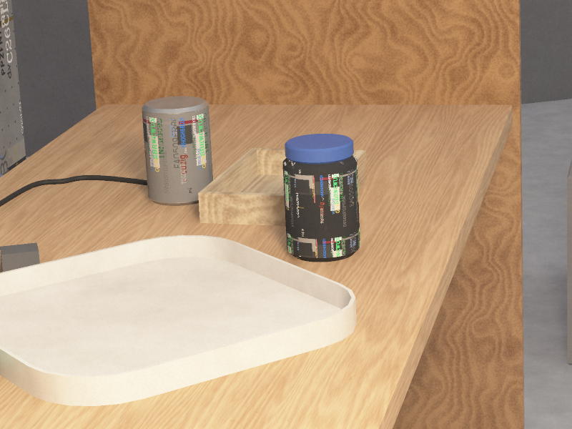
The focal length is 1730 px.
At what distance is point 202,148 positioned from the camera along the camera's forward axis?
1912mm

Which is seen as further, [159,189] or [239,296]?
[159,189]

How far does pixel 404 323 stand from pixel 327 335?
0.084 metres

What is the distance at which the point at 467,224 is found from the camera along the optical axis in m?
1.845

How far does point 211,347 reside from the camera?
1.471 m

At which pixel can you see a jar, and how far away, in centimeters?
(321, 197), 167.3 centimeters

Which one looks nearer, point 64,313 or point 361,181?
point 64,313

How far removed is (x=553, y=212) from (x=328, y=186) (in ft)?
9.088

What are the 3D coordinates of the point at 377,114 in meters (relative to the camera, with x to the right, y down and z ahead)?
(0.122, -0.133, 2.308)

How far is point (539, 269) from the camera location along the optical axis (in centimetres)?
393.5

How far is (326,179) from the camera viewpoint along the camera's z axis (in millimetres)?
1668

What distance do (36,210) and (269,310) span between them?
46.6 cm

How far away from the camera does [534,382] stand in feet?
10.750

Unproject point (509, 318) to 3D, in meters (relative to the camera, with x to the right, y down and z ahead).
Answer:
(0.312, 0.145, 2.413)

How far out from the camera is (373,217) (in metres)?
1.838

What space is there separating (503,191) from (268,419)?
43.39 inches

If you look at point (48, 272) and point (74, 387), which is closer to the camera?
point (74, 387)

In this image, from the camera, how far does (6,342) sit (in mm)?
1508
